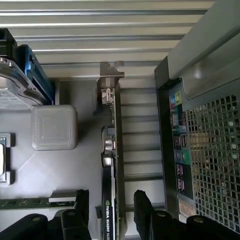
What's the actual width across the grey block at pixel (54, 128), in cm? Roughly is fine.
About 3cm.
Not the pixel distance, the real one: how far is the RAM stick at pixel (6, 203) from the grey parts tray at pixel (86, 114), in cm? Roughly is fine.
About 15cm.
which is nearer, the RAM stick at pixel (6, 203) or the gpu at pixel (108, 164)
The gpu.
